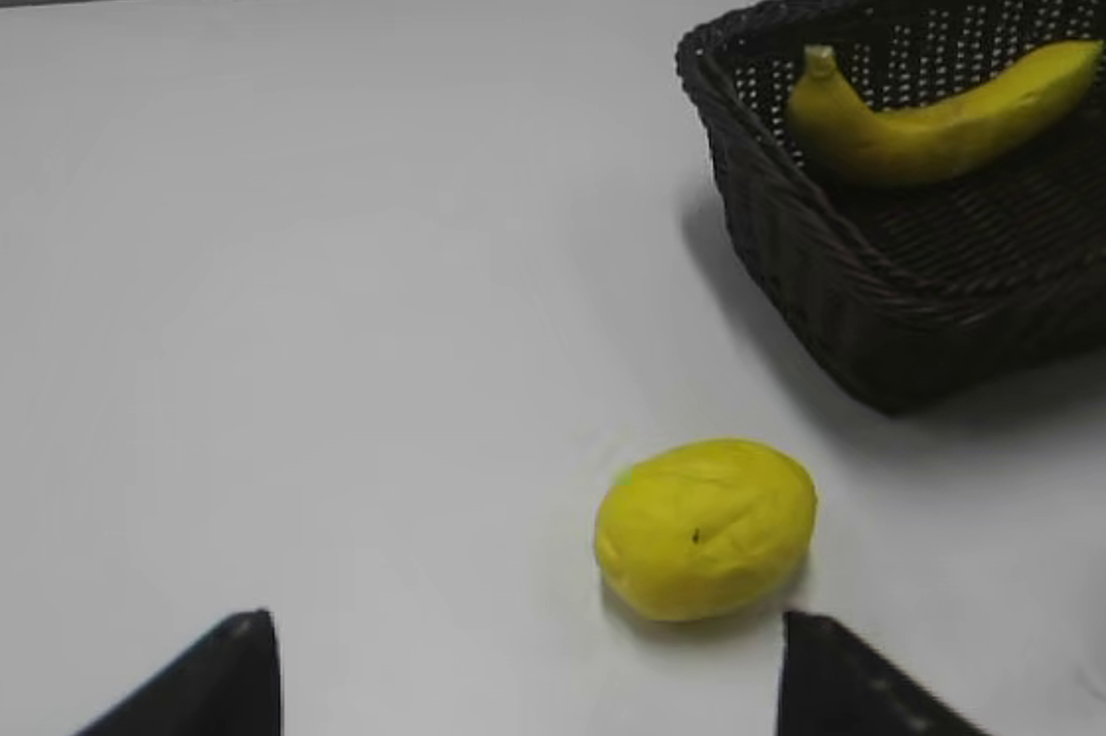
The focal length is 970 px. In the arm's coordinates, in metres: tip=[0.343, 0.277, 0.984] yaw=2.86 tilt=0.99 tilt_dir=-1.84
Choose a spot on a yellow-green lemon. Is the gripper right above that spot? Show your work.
Yellow-green lemon: pixel (706, 529)
Spot straight below the gripper: below the image
Offset right in the image ≈ 0.062 m
Offset up in the image ≈ 0.123 m
Image right, in the arm's axes = (cos(yaw), sin(yaw)) = (cos(2.86), sin(2.86)) = (-0.961, 0.278)
Image up, in the arm's axes = (-sin(yaw), cos(yaw)) = (-0.278, -0.961)
Move = offset right × image right + offset up × image up = 0.062 × (-0.961, 0.278) + 0.123 × (-0.278, -0.961) = (-0.094, -0.101) m
New position = tip + move = (0.343, 0.277) + (-0.094, -0.101) = (0.249, 0.176) m
Length of the move = √((-0.094)² + (-0.101)²) = 0.138 m
Lined up (within 0.02 m)? 0.138 ≥ 0.02, so no
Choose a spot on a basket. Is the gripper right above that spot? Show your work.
Basket: pixel (862, 296)
Spot straight below the gripper: below the image
Offset right in the image ≈ 0.119 m
Offset up in the image ≈ 0.199 m
Image right, in the arm's axes = (cos(yaw), sin(yaw)) = (cos(2.86), sin(2.86)) = (-0.961, 0.278)
Image up, in the arm's axes = (-sin(yaw), cos(yaw)) = (-0.278, -0.961)
Move = offset right × image right + offset up × image up = 0.119 × (-0.961, 0.278) + 0.199 × (-0.278, -0.961) = (-0.170, -0.158) m
New position = tip + move = (0.343, 0.277) + (-0.170, -0.158) = (0.173, 0.119) m
Length of the move = √((-0.170)² + (-0.158)²) = 0.232 m
Lined up (within 0.02 m)? 0.232 ≥ 0.02, so no
